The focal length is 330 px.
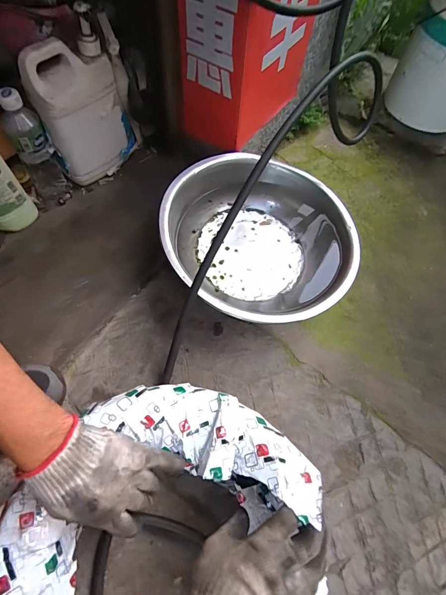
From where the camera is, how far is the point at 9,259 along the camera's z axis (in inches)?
23.84

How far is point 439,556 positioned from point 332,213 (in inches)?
23.91

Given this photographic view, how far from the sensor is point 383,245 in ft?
2.510

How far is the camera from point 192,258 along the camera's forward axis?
61.2 centimetres

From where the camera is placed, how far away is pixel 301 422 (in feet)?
1.771

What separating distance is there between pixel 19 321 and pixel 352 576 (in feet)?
2.122

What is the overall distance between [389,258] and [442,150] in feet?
1.971

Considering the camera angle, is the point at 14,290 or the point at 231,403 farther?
the point at 14,290

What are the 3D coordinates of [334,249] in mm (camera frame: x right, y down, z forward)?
(213, -91, 621)

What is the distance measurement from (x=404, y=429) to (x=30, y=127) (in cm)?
83.4

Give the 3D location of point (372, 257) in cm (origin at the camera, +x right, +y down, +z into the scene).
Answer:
(34.0, -9.1, 73.7)

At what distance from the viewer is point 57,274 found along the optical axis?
594mm

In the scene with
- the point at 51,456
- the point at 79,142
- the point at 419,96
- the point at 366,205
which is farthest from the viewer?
the point at 419,96

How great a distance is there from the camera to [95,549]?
434 mm

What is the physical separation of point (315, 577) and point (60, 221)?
0.684m

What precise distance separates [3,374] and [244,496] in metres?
0.325

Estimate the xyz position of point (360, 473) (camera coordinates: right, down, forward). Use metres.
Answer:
(0.225, 0.288, 0.532)

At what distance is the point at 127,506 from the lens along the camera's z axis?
358 millimetres

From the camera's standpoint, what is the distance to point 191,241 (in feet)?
2.042

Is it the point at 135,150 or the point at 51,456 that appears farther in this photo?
the point at 135,150

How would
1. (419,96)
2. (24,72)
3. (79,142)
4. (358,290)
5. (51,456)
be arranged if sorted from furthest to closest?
(419,96) → (358,290) → (79,142) → (24,72) → (51,456)

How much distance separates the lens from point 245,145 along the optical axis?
70.0 cm
